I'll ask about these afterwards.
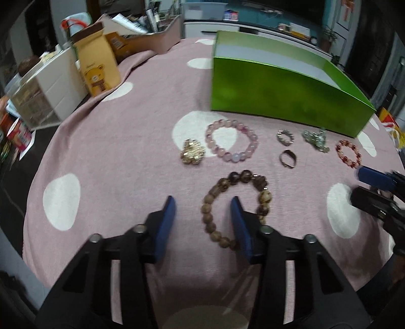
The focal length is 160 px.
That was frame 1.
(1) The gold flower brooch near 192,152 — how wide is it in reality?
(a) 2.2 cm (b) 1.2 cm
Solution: (a)
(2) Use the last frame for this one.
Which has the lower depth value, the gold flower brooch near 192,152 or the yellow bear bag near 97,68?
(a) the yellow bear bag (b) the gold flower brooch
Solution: (b)
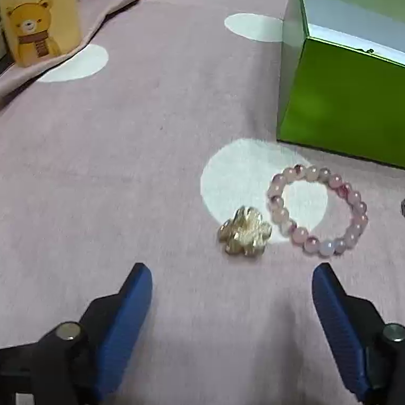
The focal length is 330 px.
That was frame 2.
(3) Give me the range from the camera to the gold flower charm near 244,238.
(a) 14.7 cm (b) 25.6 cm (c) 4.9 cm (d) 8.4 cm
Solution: (a)
